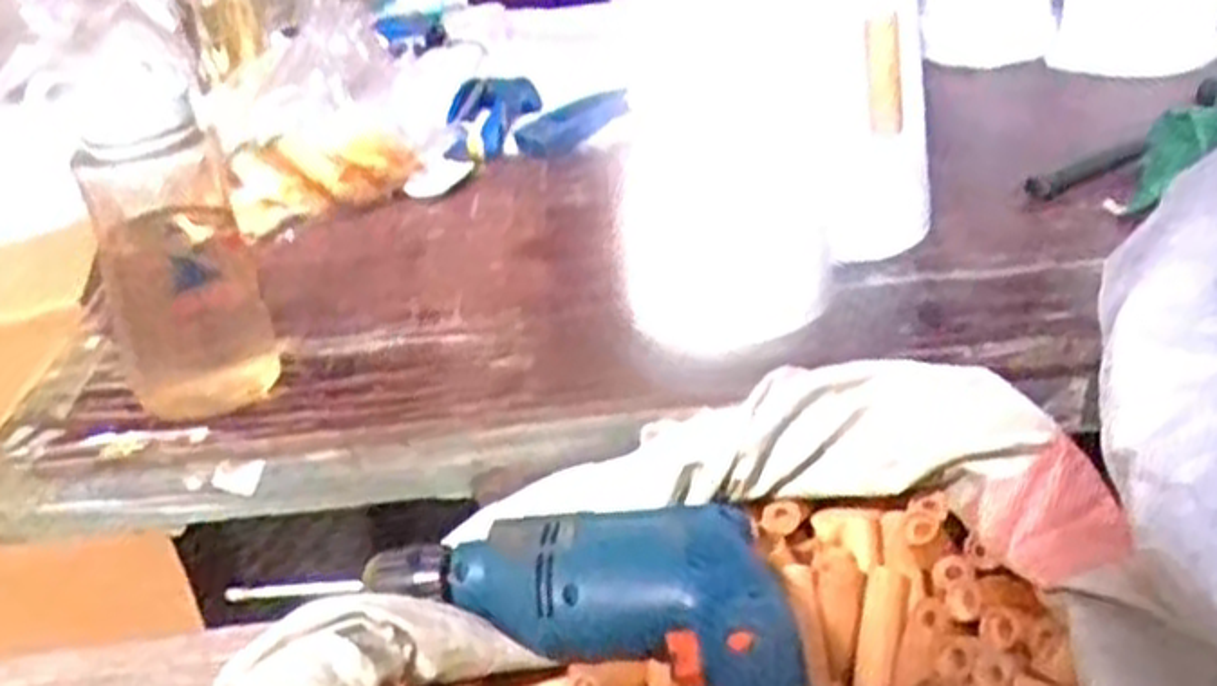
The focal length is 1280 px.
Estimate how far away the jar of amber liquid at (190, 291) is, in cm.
79.9
